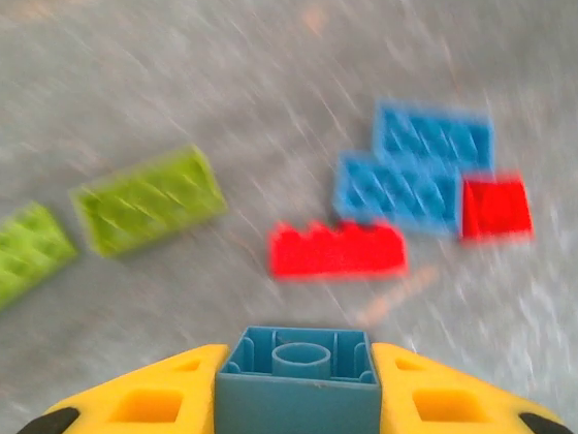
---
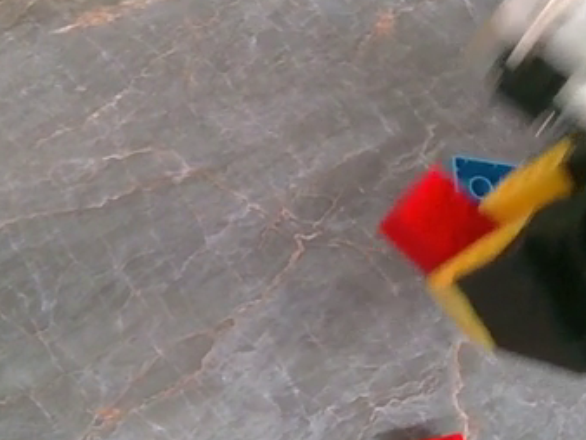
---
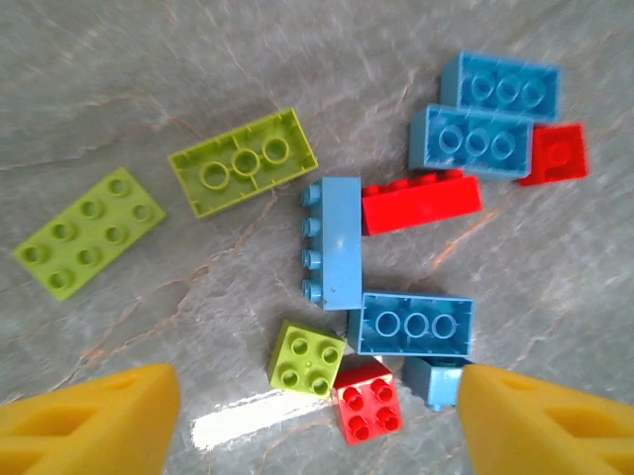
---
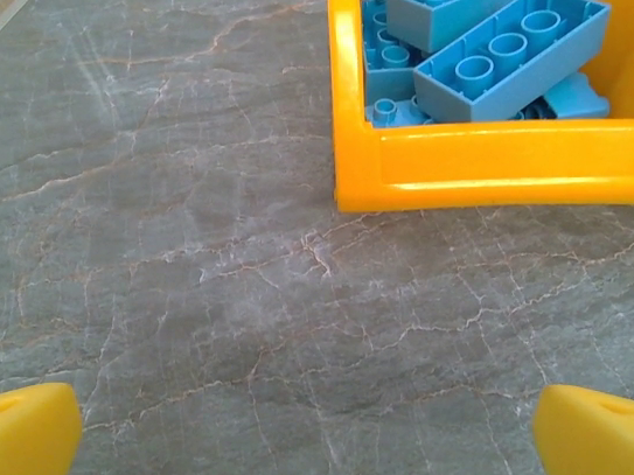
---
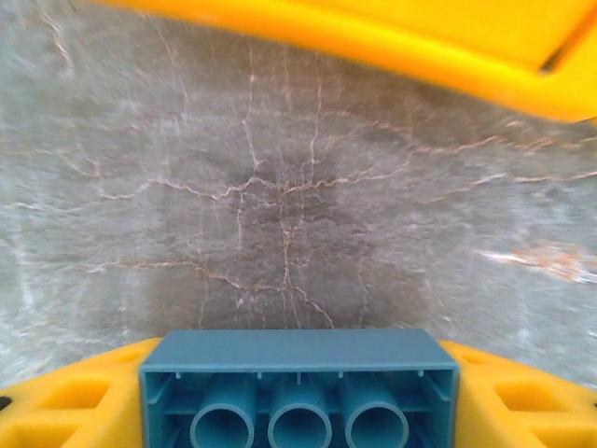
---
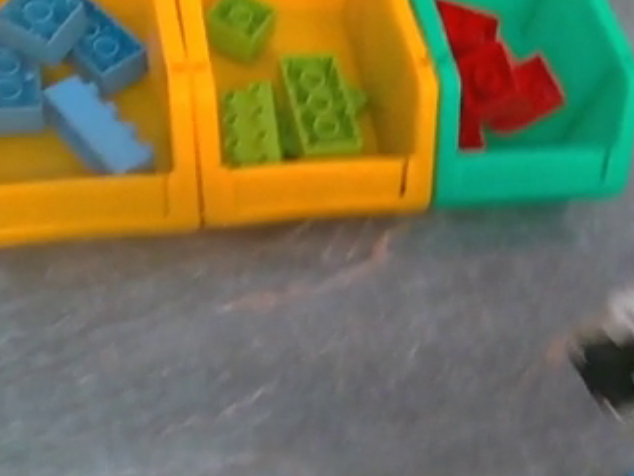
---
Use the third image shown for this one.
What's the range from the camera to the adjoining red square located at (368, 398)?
202 millimetres
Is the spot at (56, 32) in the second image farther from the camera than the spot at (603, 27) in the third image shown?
Yes
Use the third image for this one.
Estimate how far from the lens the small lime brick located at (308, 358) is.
195 millimetres
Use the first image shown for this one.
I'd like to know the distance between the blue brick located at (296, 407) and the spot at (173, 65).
214 millimetres
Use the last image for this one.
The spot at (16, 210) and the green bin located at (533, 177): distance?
264 millimetres
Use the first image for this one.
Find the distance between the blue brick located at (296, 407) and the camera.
78 millimetres
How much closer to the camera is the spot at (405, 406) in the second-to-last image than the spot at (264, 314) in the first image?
135 millimetres
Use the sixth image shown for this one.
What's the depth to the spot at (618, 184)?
446 millimetres
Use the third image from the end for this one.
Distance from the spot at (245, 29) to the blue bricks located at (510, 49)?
165 millimetres
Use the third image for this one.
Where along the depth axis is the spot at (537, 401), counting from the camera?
71 millimetres
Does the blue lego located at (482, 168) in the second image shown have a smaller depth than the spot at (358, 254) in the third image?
No
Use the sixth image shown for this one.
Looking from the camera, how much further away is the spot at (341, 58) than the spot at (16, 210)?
127 millimetres
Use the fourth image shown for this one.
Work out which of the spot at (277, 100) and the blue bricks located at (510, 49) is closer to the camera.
The blue bricks located at (510, 49)
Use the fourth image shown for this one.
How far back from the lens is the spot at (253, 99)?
240 millimetres
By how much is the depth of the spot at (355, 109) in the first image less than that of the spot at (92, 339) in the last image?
150 millimetres
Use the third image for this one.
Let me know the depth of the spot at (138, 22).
197 millimetres
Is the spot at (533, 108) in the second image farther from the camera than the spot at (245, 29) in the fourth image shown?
No
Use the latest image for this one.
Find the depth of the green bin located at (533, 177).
432 millimetres
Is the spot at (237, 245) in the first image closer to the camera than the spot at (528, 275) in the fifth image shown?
No
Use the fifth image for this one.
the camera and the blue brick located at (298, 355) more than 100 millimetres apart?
No
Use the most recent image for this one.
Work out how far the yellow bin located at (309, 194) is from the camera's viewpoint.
407 millimetres
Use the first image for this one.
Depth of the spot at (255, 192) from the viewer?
226 millimetres
